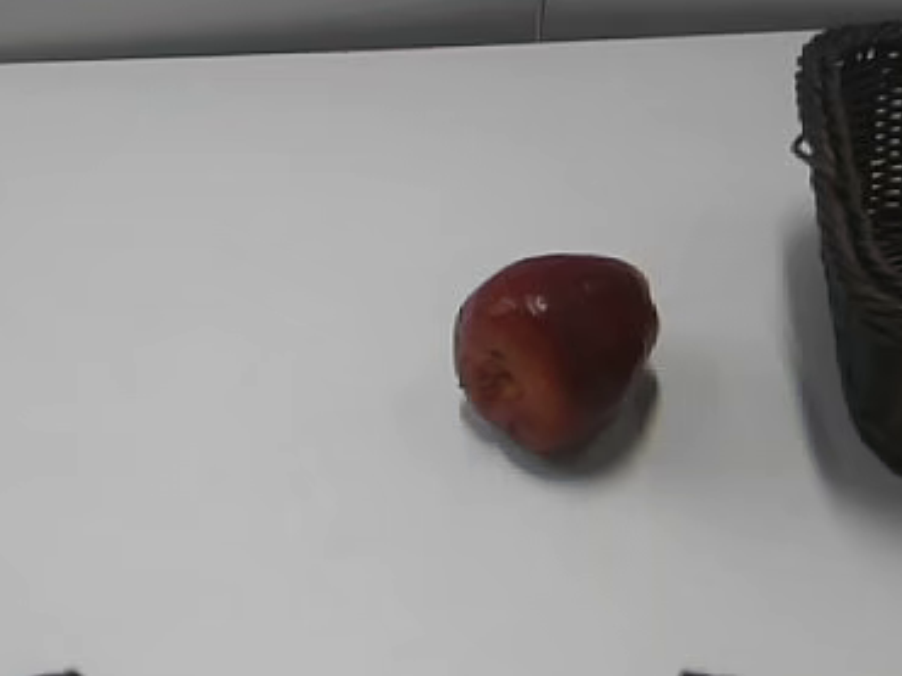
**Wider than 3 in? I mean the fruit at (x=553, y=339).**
No

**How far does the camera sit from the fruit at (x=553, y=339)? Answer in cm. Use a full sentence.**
From where the picture was taken, the fruit at (x=553, y=339) is about 42.3 cm away.

